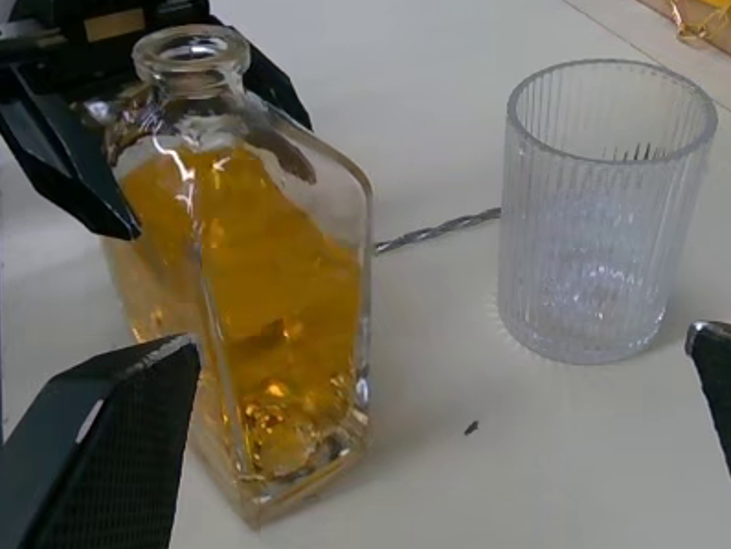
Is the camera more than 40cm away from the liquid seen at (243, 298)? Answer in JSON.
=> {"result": false}
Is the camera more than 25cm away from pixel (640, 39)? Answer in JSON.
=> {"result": true}
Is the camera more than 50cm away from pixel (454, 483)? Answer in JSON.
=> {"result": false}
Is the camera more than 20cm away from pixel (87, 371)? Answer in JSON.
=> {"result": false}
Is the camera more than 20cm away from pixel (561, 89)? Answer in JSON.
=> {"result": true}
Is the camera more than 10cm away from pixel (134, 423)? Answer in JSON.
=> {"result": false}
